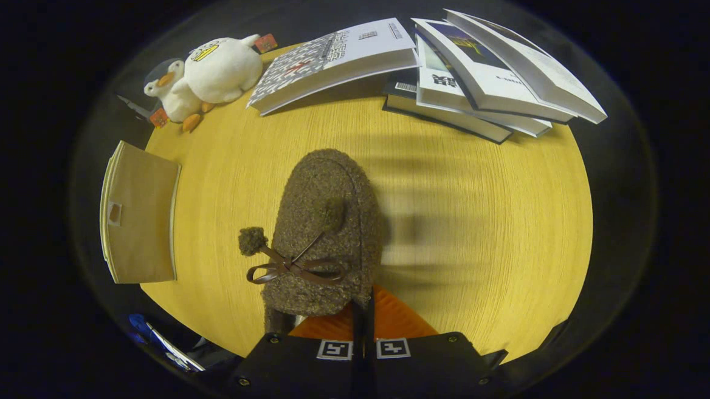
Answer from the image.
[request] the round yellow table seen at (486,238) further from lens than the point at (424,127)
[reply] nope
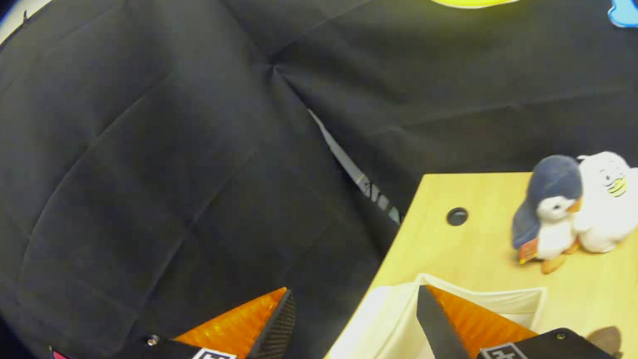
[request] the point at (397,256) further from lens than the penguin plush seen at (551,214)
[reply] yep
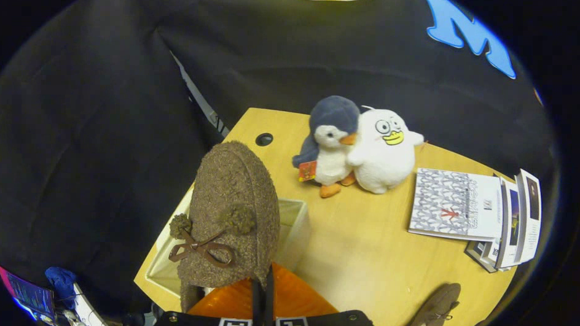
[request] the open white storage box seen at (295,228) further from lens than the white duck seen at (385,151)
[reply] nope
